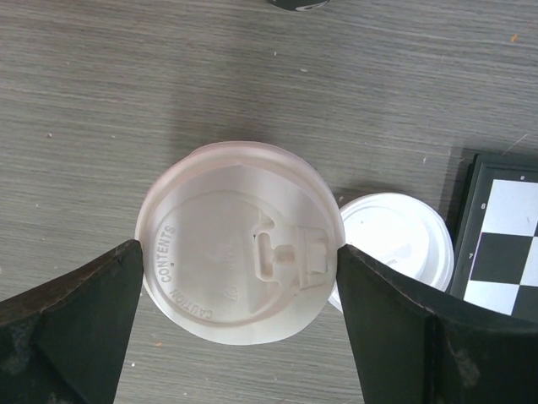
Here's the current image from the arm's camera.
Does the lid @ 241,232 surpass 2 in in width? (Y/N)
Y.
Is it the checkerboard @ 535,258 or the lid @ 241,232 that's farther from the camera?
Farther: the checkerboard
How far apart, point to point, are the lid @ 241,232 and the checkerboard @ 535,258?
It comes to 8.9 in.
